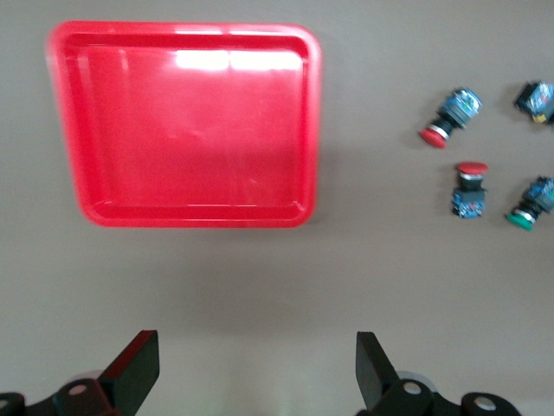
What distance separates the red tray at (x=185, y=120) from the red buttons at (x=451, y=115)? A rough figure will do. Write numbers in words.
Thirty-six centimetres

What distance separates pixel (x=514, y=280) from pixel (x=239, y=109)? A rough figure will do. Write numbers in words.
Fifty-three centimetres

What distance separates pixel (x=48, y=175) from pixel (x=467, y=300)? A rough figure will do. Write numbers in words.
Sixty-nine centimetres

